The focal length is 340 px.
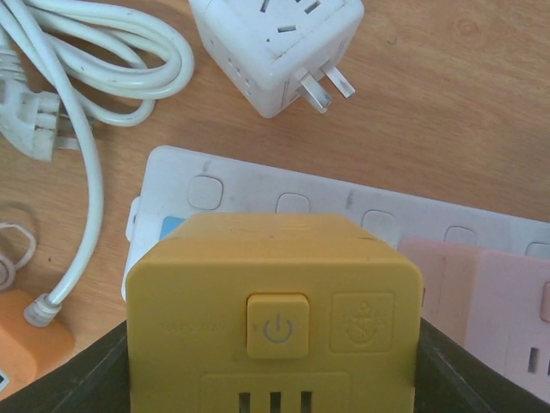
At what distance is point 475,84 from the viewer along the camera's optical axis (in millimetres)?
197

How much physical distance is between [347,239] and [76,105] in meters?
0.152

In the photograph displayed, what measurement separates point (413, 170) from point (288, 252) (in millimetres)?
148

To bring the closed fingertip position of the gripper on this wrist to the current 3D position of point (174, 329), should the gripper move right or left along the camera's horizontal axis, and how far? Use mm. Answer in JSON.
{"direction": "left", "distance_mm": 20}

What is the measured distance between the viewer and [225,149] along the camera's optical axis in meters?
0.191

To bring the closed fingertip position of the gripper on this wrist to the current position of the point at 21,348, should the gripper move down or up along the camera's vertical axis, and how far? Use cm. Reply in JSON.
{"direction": "down", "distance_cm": 3.3}

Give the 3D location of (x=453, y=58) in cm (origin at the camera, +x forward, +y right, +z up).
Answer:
(19.7, 10.7, 8.6)

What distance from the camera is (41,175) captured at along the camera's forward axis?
7.35 inches

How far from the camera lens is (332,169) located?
0.633ft

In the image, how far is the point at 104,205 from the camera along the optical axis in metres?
0.187

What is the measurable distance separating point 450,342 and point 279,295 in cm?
3.6

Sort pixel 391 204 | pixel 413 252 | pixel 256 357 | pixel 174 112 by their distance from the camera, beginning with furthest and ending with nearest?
pixel 174 112 > pixel 391 204 > pixel 413 252 > pixel 256 357

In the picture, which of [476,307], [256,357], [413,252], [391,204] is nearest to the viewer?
[256,357]

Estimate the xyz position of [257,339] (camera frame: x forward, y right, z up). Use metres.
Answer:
(0.064, -0.003, -0.026)

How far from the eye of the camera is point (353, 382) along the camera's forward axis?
68 mm

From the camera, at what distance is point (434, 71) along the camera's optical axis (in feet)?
0.646

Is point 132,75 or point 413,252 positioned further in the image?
point 132,75

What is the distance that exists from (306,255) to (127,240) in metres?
0.146

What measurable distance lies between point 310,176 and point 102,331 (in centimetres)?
14.2

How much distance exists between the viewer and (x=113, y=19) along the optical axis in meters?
0.173

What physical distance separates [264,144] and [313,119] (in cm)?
3.2

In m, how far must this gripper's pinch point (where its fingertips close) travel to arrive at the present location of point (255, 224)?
0.030

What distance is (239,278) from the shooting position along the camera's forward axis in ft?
0.215

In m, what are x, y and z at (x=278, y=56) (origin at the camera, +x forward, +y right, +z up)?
(0.136, 0.003, 0.060)

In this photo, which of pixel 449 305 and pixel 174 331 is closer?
pixel 174 331

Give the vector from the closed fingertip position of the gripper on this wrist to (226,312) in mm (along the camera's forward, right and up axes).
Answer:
(-30, -10, 13)

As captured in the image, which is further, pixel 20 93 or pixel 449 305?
pixel 20 93
